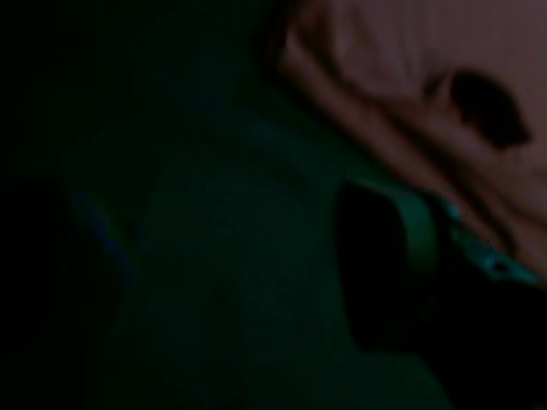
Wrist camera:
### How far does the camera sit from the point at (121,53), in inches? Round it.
7 in, roughly.

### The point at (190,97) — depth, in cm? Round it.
Approximately 18 cm.

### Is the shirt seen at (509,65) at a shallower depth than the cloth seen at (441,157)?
No.

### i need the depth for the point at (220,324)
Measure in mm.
189 mm.

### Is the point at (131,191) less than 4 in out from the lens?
No.

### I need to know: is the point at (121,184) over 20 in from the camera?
No.

